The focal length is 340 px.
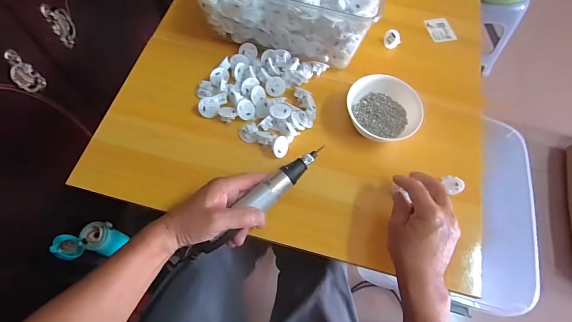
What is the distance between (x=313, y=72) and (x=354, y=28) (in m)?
0.112

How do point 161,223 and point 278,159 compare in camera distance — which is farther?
point 278,159

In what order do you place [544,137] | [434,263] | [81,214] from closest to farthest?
[434,263]
[81,214]
[544,137]

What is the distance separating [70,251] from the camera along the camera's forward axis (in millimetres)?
708

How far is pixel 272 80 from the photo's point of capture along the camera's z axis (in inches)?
21.90

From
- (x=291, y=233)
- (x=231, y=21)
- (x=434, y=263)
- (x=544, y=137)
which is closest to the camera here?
(x=434, y=263)

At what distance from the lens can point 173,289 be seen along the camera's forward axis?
20.52 inches

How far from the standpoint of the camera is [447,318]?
1.255 ft

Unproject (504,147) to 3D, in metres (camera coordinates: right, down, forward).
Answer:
(0.555, -0.035, 0.860)

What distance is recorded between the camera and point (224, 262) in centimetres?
55.4

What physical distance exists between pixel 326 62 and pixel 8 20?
49.3 centimetres

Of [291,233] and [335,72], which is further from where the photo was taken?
[335,72]

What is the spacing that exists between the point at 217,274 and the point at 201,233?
0.167m

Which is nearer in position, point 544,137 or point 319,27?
point 319,27

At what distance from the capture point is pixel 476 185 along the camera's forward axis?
52.2cm

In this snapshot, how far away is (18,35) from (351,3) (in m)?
0.518

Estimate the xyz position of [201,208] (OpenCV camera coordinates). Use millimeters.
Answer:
(-101, 55, 398)

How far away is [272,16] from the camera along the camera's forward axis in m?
0.517

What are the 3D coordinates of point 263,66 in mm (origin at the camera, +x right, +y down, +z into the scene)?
(-38, -163, 569)

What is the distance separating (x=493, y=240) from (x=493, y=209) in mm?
77

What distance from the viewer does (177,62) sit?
586 mm

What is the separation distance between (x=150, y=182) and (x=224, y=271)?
18.6 cm

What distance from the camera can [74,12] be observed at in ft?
1.944
